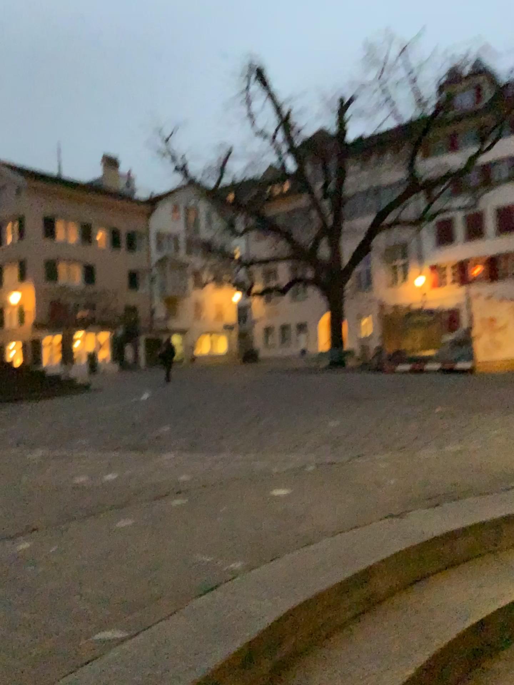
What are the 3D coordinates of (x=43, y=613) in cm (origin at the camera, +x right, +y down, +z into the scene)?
(-68, 88, 182)

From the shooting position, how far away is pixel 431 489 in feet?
10.5

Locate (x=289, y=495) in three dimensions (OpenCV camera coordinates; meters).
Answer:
(0.20, 0.95, 3.38)

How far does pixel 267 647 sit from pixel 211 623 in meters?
0.19

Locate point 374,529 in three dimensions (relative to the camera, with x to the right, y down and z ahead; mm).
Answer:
(524, 859, 2521)

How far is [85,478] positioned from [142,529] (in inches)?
58.4

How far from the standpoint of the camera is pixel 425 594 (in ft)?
7.18

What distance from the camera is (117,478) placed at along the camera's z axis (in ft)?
13.4

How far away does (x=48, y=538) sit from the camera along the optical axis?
9.12ft

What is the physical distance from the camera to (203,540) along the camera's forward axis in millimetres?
2508

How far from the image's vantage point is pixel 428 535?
245cm

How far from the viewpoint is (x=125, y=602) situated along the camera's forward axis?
186 centimetres

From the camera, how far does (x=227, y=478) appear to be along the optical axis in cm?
403

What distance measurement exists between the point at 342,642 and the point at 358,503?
126 centimetres

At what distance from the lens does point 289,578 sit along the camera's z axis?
6.62 ft
